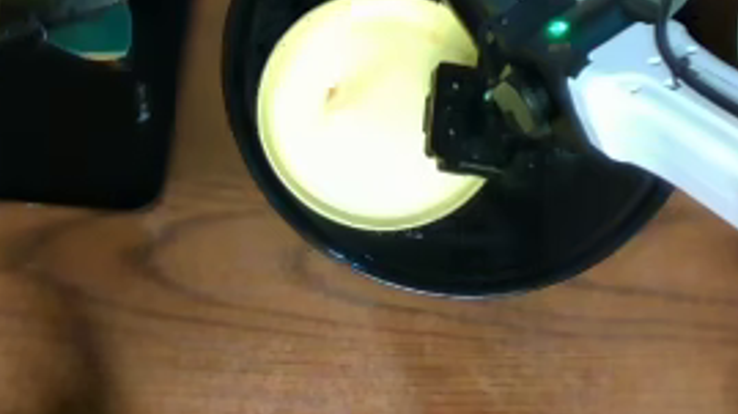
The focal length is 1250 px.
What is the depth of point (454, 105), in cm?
81.6
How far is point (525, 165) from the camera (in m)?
0.815
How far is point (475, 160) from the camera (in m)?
0.807
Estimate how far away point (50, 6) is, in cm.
70.3
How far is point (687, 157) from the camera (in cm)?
56.3
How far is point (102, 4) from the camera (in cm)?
70.8
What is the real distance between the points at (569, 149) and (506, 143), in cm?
6.9
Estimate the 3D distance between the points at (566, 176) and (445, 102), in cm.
9.3
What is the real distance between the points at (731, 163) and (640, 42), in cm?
10.6
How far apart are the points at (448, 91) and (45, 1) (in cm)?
27.1
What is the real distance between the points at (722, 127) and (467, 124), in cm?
27.7
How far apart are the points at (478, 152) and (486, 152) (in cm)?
0.8
